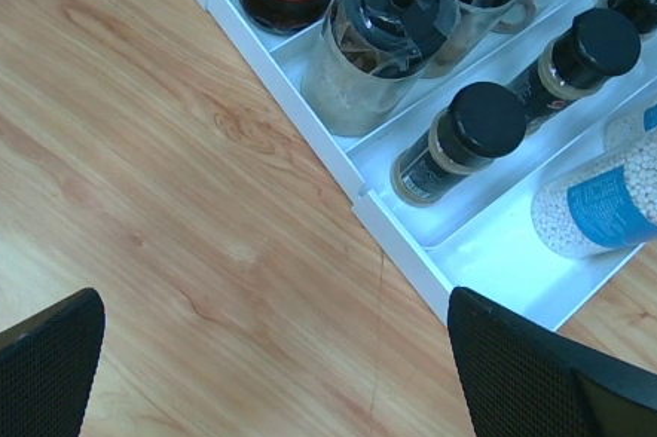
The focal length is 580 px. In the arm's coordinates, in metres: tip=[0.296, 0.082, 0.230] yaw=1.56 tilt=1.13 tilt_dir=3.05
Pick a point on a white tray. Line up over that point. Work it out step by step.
White tray: pixel (476, 241)
Where the gripper would land: (223, 348)
Gap right in the image: about 0.169 m
Gap up in the image: about 0.072 m
Image right, in the arm's axes = (cos(yaw), sin(yaw)) = (cos(1.56), sin(1.56)) = (0.011, 1.000)
Image up, in the arm's axes = (-sin(yaw), cos(yaw)) = (-1.000, 0.011)
Move = gap right * image right + gap up * image up = 0.169 * (0.011, 1.000) + 0.072 * (-1.000, 0.011) = (-0.070, 0.170) m
Goal = tip + move = (0.296, 0.082) + (-0.070, 0.170) = (0.226, 0.252) m
Length of the move = sqrt((-0.070)^2 + 0.170^2) = 0.184 m
Lined up before the move (within 0.02 m)? 0.184 >= 0.02, so no
